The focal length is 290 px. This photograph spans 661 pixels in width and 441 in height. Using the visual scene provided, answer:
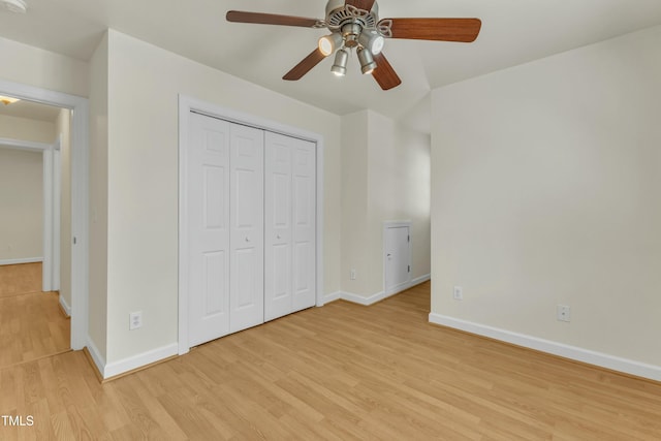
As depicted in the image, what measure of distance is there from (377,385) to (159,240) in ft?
6.31

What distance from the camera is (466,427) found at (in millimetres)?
1553

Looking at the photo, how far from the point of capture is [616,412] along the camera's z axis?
5.50 feet

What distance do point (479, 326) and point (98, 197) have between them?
3438mm

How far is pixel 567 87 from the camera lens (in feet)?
7.59

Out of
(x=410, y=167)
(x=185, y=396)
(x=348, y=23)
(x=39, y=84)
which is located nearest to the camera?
(x=348, y=23)

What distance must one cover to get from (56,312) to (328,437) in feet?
11.7

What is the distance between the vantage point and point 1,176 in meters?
5.77

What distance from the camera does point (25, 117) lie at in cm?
379

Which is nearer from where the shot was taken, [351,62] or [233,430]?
[233,430]

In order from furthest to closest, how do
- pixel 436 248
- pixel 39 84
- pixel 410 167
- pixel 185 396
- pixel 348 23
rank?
pixel 410 167 → pixel 436 248 → pixel 39 84 → pixel 185 396 → pixel 348 23

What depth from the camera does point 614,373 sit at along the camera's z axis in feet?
6.87

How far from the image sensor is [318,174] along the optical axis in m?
3.58

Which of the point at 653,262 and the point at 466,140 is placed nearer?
the point at 653,262

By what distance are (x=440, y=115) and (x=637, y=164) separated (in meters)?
1.57

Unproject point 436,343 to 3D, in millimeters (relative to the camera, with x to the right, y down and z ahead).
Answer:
(948, 1101, 2572)

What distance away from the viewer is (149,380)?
77.7 inches

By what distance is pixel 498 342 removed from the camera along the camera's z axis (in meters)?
2.60

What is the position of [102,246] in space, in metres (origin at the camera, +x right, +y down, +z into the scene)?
(-1.65, 0.19, 2.08)

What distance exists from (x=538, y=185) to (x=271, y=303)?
2757 millimetres

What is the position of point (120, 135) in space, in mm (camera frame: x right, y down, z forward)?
(-1497, -603, 2045)

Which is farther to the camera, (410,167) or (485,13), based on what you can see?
(410,167)

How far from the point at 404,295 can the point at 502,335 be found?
1493 millimetres
